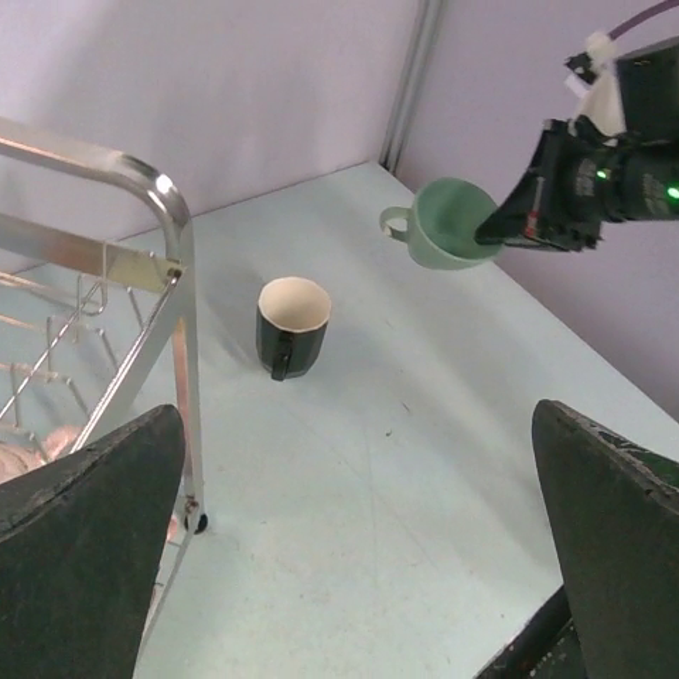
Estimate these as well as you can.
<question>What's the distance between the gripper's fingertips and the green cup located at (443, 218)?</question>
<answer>about 44.1 centimetres</answer>
